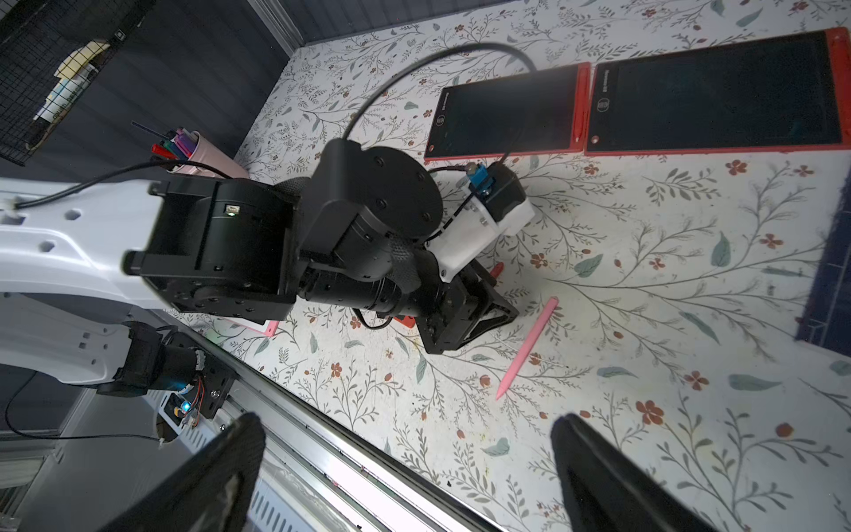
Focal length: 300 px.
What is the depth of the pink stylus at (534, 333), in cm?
30.5
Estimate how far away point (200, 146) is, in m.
0.569
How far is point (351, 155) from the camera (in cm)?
15.3
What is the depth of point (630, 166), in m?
0.343
